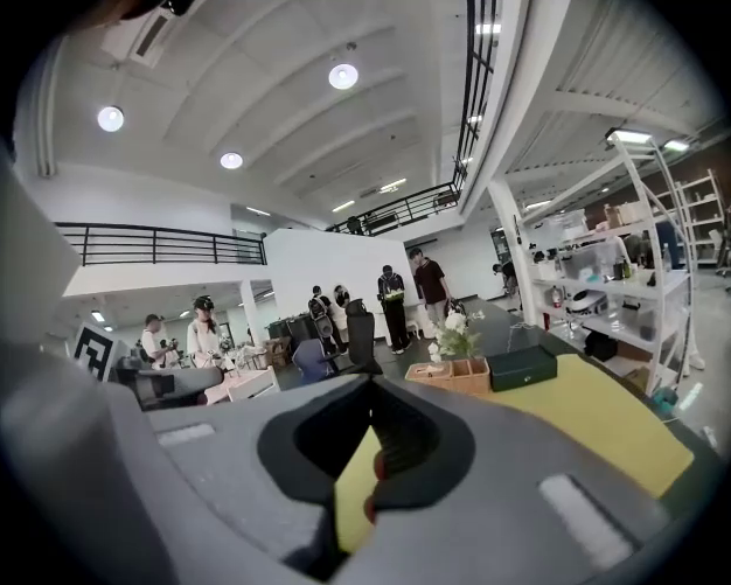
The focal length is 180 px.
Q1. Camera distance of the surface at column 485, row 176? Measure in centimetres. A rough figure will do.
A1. 217

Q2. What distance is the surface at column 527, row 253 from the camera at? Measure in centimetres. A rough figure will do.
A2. 198

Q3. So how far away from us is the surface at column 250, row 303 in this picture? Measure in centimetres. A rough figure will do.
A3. 423

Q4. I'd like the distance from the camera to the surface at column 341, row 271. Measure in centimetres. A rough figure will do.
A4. 404

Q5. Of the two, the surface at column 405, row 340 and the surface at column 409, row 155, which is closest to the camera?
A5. surface at column 405, row 340

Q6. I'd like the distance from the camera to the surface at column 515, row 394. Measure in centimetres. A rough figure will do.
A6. 44

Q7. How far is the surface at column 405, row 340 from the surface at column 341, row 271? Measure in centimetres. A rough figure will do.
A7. 208

